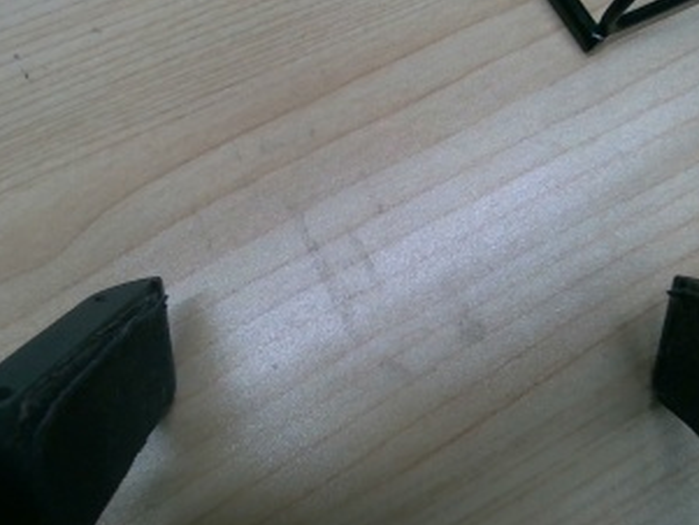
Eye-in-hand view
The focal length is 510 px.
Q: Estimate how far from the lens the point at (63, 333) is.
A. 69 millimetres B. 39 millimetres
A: A
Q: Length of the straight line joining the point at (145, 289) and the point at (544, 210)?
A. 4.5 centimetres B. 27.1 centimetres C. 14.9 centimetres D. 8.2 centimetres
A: D
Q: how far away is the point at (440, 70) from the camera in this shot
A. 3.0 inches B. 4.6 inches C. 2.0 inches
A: B
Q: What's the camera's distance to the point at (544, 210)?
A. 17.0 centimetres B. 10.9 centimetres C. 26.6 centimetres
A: B
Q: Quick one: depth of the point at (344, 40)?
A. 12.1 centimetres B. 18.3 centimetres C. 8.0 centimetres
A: A
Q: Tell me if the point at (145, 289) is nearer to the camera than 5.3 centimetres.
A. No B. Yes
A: A
